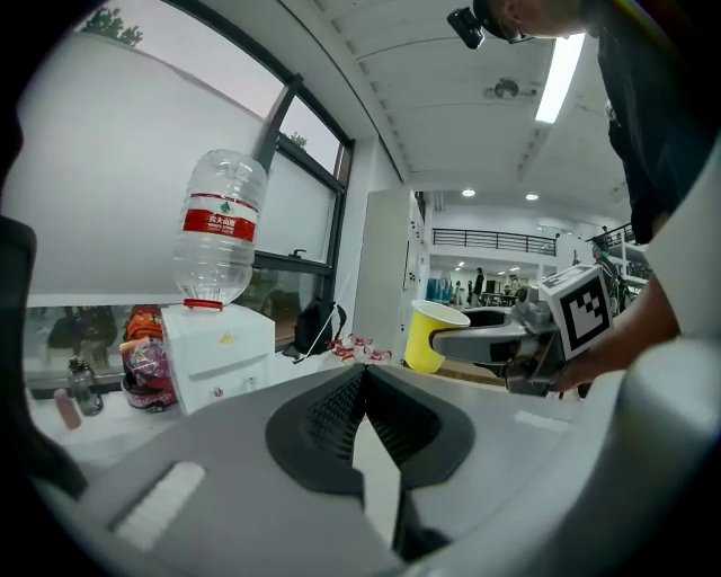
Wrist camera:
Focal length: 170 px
closer to camera: the dispenser near (217, 352) or pixel (335, 304)? Answer: dispenser near (217, 352)
Can you tell how far the cup near (426, 335) is from the camera (feet)? Answer: 0.6
Depth estimate for pixel (506, 362), please. I need it in feet. Answer: 0.4
Could you estimate how far pixel (331, 262) is from the camera (feet)? Answer: 5.1
Which object has the greater depth, pixel (366, 329) or pixel (459, 253)? Answer: pixel (459, 253)
